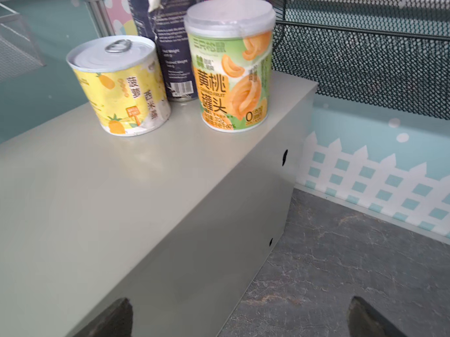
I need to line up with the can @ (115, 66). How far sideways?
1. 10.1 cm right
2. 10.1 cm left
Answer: 2.
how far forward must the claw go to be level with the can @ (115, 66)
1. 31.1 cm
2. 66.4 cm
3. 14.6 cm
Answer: 3.
